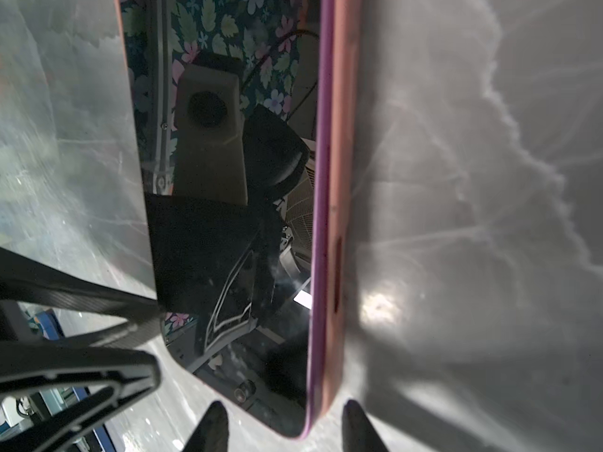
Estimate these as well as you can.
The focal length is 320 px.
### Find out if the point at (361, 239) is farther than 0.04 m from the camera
yes

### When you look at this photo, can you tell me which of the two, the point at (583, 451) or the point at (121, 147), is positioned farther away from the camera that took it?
the point at (121, 147)

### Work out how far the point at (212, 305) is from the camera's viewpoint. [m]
0.105 m

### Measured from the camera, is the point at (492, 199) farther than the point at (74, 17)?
no

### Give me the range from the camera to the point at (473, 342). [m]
0.075 m

